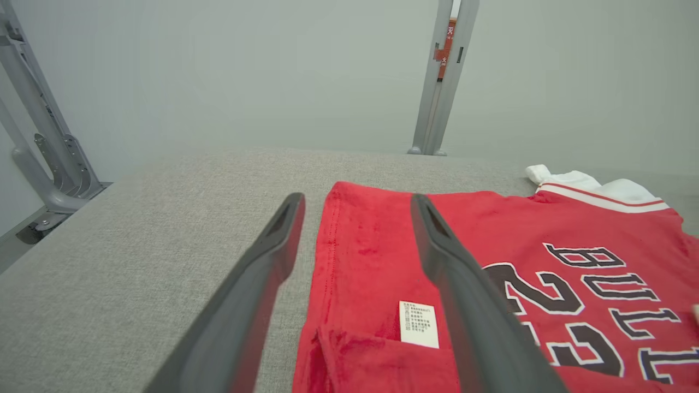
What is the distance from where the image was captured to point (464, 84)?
64.5cm

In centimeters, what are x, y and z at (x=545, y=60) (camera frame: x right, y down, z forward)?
(46.0, -29.5, 60.5)

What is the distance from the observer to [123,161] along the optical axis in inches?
31.56

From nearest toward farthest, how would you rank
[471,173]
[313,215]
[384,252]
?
[384,252] → [313,215] → [471,173]

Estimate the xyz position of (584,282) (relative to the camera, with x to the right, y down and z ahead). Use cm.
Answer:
(20.4, 8.3, 22.2)

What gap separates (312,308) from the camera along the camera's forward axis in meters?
0.197

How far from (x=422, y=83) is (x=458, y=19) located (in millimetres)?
150

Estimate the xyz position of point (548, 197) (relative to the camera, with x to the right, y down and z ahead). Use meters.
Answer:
(0.238, 0.012, 0.312)

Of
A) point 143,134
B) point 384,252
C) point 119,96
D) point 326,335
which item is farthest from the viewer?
point 143,134

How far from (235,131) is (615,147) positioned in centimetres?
107.0

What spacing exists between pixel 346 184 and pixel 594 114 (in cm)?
76.0

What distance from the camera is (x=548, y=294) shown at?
212mm

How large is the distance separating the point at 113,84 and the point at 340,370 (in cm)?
88.4

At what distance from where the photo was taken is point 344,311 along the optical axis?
19.7 centimetres

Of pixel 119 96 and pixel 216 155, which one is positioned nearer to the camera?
pixel 216 155

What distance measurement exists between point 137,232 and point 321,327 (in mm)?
219

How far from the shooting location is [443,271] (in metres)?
0.078

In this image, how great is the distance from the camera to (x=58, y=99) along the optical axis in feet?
2.278

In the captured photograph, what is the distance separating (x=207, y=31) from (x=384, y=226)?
63.6cm

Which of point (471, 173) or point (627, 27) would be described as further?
point (627, 27)

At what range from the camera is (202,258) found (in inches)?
9.26

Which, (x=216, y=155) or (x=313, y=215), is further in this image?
(x=216, y=155)

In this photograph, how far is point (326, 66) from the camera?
0.642 metres
